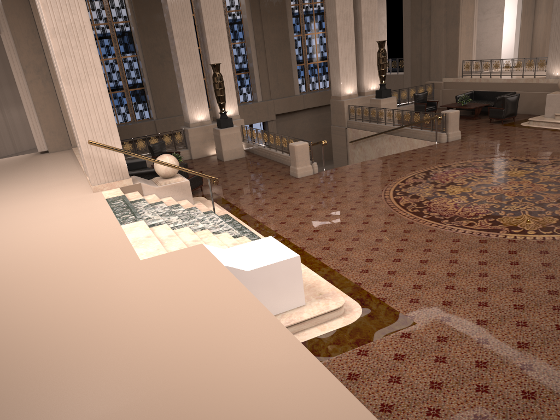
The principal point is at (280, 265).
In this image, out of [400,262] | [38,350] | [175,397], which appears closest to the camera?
[175,397]

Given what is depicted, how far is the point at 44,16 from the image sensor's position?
308 inches

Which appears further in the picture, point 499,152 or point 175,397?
point 499,152

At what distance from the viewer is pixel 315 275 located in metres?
6.92

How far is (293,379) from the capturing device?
3325 mm

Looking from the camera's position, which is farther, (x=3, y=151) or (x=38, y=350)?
(x=3, y=151)

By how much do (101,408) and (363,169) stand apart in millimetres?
9939

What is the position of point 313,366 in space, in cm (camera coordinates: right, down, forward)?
(24, 72, 343)

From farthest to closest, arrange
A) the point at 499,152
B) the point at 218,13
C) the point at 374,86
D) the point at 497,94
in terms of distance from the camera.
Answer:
the point at 374,86 → the point at 497,94 → the point at 218,13 → the point at 499,152

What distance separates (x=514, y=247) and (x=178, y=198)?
20.4 ft

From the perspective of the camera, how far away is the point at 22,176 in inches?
449

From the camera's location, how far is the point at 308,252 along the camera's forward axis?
25.4 ft

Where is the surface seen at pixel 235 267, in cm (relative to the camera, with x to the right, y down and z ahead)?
(-49, 3, 535)

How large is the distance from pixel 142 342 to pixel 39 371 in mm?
804

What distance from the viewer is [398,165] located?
39.4 feet

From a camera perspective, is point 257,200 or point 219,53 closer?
point 257,200

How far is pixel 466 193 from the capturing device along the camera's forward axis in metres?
9.46

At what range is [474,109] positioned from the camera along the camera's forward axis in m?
17.0

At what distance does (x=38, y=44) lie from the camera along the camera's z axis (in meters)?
13.2

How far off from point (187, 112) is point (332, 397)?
14.2 m

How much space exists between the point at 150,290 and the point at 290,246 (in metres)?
3.52

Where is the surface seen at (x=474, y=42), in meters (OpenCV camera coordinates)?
(7.87, -9.02, 19.49)

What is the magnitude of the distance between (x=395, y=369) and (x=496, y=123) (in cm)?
1314
